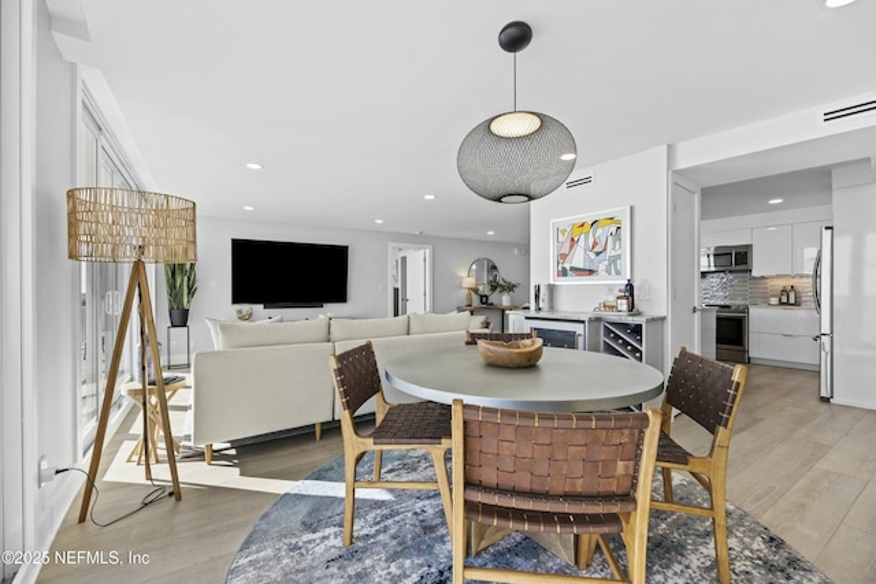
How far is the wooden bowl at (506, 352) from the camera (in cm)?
165.9
